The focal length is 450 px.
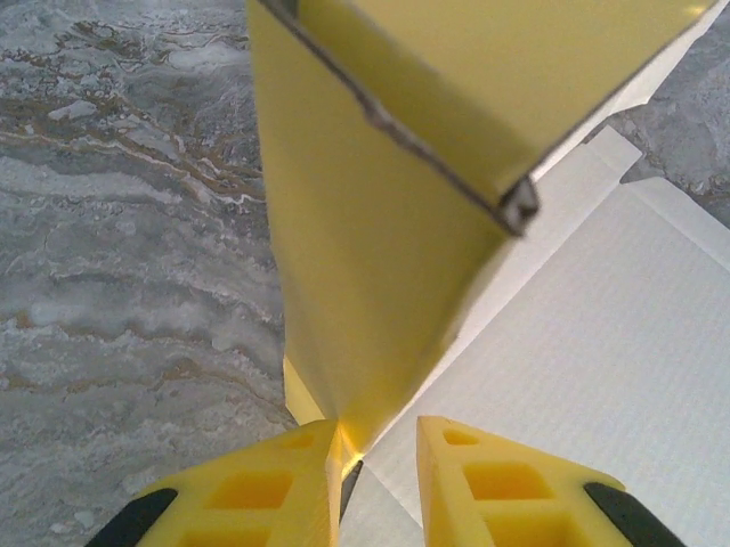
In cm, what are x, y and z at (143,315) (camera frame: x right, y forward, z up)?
(-7.6, 14.8, -1.4)

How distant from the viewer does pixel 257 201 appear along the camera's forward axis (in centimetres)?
17.6

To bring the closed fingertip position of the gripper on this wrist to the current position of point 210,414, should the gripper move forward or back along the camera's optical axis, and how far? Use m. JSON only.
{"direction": "forward", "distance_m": 0.047}

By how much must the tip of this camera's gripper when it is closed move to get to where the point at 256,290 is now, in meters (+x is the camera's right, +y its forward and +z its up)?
(-0.042, 0.068, 0.029)

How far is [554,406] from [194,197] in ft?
0.519

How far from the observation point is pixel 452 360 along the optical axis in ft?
0.545

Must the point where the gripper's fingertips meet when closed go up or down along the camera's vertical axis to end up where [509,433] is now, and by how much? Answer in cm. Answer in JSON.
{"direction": "down", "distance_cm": 2.2}

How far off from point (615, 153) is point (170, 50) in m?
0.228

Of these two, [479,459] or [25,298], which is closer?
[479,459]

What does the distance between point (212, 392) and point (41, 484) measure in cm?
5.0

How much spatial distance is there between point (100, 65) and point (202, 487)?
193mm

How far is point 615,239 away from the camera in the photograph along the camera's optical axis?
0.693ft

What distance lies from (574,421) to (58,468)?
170 mm

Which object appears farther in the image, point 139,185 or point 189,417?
point 139,185

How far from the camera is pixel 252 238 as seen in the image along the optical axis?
169 mm

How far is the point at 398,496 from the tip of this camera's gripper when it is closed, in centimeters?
6.2

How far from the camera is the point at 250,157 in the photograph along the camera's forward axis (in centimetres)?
18.4

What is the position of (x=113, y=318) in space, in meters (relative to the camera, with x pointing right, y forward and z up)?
(-0.084, 0.145, -0.015)

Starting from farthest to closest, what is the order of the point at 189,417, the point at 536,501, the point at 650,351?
1. the point at 650,351
2. the point at 189,417
3. the point at 536,501

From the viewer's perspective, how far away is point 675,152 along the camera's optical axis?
0.251 metres

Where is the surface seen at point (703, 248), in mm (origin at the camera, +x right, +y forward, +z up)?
(167, 223, 13)

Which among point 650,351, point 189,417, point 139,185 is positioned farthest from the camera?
point 650,351

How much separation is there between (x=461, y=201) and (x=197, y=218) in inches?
5.82

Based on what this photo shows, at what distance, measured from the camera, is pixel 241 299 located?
0.519 feet

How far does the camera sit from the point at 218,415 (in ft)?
0.461

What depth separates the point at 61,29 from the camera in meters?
0.190

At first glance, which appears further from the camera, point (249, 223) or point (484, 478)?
point (249, 223)
